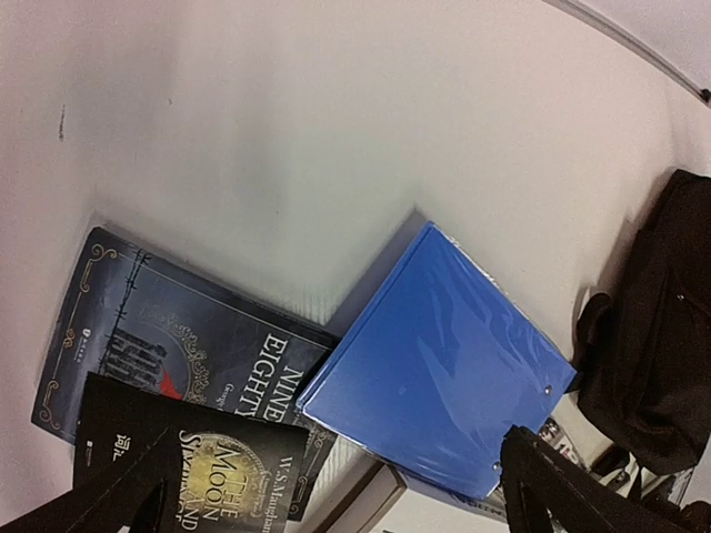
- the surface at (434, 134) distance from viewpoint (inches): 11.0
- distance camera to the surface at (377, 513) (inches): 9.6
- the surface at (608, 16) z distance from camera (inches): 14.0
- the surface at (187, 264)–the surface at (377, 513) distance (inches): 9.0
- less depth (the surface at (416, 495) vs the surface at (668, 309)): surface at (416, 495)
